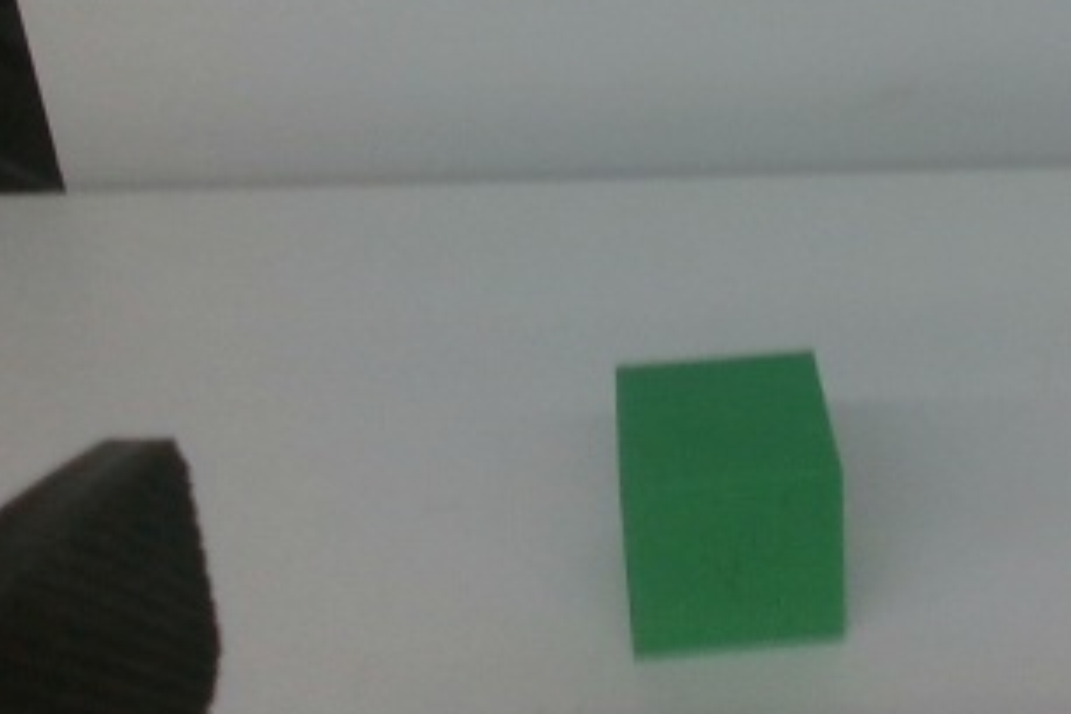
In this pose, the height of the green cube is 4.9 cm.
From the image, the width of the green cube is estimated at 4.7 cm.
